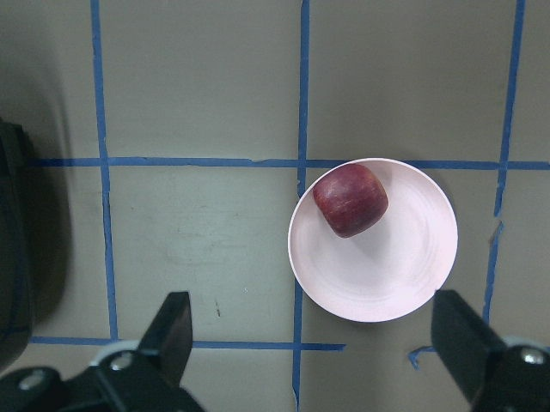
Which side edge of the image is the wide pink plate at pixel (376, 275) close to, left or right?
Right
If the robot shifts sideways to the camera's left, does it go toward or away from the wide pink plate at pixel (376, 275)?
Away from
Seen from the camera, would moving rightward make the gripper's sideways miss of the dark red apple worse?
No
